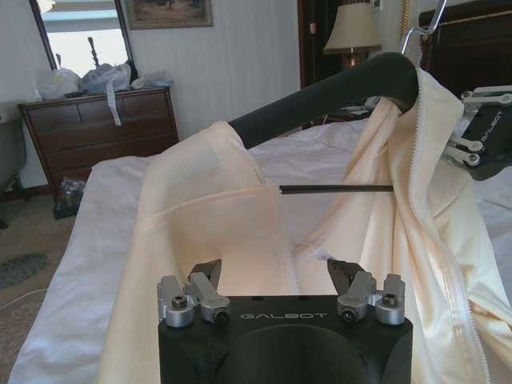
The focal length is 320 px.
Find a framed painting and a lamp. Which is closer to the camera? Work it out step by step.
Framed painting: at (146, 14), depth ≈ 297.3 cm
Lamp: at (354, 36), depth ≈ 229.0 cm
Depths: 229.0 < 297.3
Answer: lamp
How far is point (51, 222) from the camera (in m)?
2.49
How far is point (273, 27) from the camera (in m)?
3.46
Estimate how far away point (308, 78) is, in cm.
367.6
